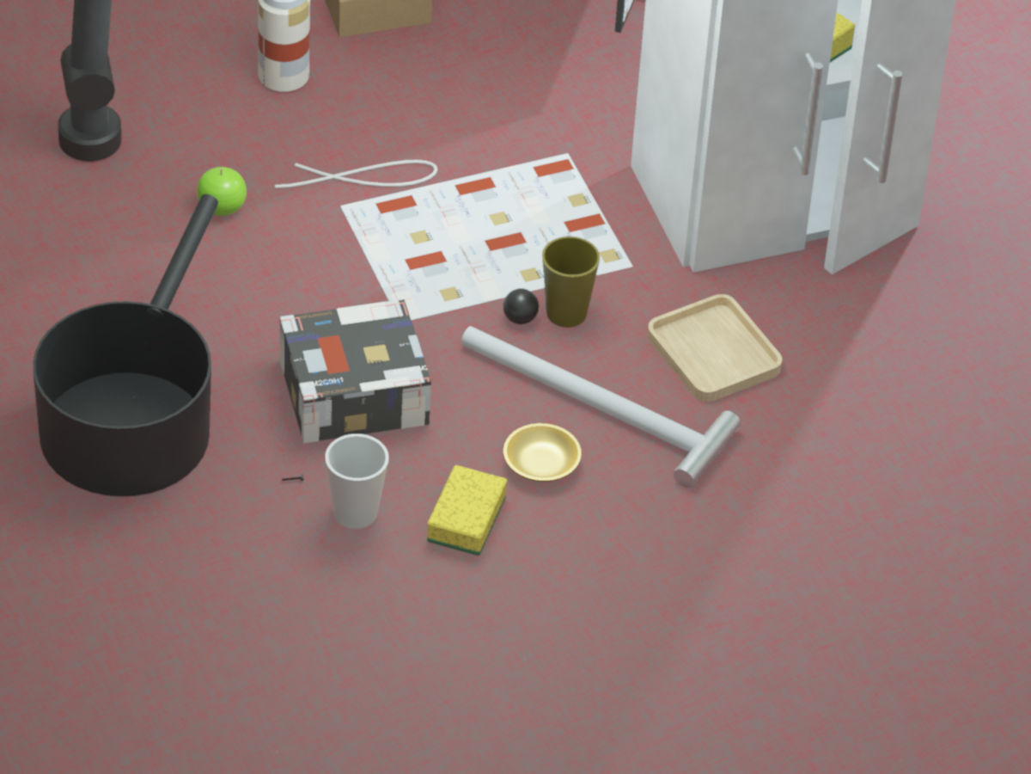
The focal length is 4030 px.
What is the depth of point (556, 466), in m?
4.602
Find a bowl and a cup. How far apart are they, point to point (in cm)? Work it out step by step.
Bowl: at (542, 452), depth ≈ 461.6 cm
Cup: at (356, 478), depth ≈ 445.5 cm
Gap in the image plane ≈ 20.9 cm
Depth gap = 461.6 − 445.5 = 16.1 cm
Straight-line distance = √(gap in the image plane² + depth gap²) = √(20.9² + 16.1²) = 26.4 cm
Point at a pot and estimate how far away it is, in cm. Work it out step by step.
Position in the image: (127, 387)
Edge pixels: (40, 340), (207, 347)
Span in pixels = √((207 − 40)² + (347 − 340)²) = 167 px
Actual span ≈ 18.8 cm
Depth = focal length × actual span ÷ span in pixels = 4030 × 18.8 ÷ 167 = 453.7 cm
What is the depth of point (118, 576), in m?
4.461
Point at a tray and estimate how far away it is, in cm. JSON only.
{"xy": [714, 347], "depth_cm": 474.8}
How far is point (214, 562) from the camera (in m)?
4.482
